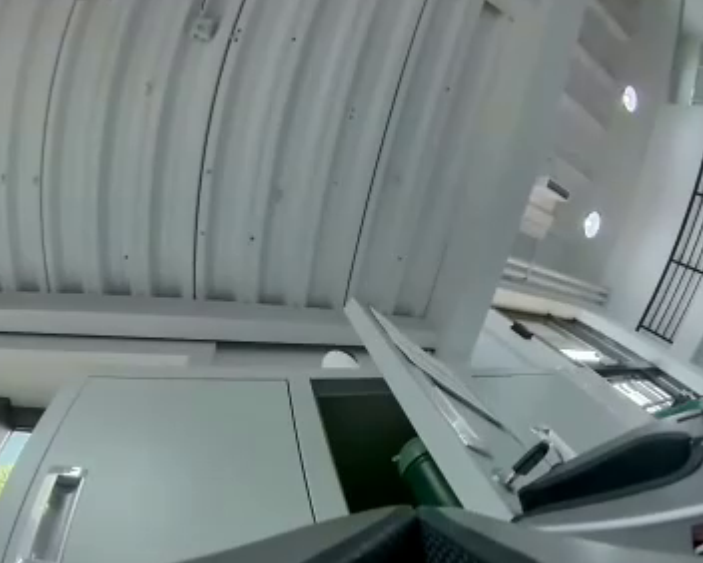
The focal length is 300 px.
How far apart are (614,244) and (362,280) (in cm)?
645.8

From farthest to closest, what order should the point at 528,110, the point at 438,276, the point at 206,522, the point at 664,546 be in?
the point at 438,276 > the point at 528,110 > the point at 206,522 > the point at 664,546

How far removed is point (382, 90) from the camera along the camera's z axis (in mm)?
1295

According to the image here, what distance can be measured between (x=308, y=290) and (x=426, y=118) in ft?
3.256

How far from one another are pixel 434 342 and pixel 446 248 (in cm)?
51.7

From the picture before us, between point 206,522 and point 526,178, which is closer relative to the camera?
point 206,522

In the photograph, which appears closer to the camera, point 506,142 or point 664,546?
point 664,546

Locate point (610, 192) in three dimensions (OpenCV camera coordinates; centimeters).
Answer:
(496.9, -206.8, 474.1)

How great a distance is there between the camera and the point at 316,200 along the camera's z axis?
4.541 ft

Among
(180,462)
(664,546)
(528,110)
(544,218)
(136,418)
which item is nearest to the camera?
(664,546)

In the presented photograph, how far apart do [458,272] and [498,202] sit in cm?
39.9

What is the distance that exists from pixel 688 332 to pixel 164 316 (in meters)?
7.053

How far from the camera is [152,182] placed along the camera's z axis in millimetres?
1173

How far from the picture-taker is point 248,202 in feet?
4.285

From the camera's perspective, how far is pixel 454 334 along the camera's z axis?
4.929 feet

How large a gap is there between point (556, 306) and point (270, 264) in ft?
16.903

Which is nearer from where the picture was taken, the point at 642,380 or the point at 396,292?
the point at 396,292

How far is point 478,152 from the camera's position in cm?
141.8

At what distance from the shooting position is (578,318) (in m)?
4.877

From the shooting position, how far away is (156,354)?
1079mm

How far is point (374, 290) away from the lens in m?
1.584

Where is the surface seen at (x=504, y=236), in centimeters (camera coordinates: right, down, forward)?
(73.5, -24.6, 138.0)

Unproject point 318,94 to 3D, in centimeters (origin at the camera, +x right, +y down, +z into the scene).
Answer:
(-15.7, -79.0, 124.5)
